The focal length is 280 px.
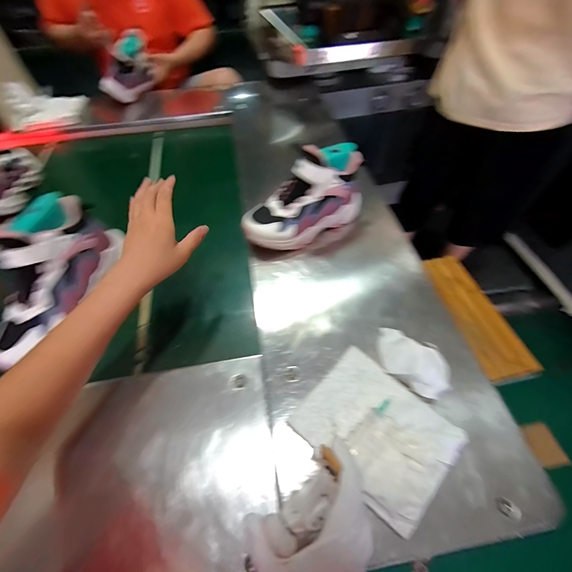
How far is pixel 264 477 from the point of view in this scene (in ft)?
1.082

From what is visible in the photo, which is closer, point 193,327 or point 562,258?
point 193,327

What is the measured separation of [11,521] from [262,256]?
1.456ft

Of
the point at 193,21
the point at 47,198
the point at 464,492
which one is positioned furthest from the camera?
the point at 193,21

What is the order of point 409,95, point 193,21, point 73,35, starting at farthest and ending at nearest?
1. point 409,95
2. point 193,21
3. point 73,35

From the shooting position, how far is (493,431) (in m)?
0.342

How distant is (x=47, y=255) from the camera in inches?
16.15

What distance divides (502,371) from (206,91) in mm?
1258

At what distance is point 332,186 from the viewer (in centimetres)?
47.6

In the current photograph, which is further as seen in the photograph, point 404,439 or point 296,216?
point 296,216

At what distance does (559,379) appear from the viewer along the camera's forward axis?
1.264 meters

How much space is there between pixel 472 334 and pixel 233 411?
26.57 inches

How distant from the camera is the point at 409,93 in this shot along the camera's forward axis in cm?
117.9

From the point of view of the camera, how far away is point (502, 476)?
0.319m

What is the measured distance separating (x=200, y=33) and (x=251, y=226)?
3.358 feet

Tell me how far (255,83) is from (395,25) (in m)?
0.479

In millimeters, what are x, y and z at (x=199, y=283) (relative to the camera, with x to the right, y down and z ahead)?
(-159, -5, 517)

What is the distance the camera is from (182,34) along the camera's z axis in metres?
1.095

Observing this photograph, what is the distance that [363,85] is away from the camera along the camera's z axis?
111.2 centimetres

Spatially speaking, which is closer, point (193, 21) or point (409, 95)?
point (193, 21)

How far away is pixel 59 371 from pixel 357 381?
33.5 cm

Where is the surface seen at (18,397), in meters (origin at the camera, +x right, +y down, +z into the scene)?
(-0.257, 0.107, 0.269)

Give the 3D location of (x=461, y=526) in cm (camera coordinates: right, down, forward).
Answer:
(17.9, 24.5, 28.5)
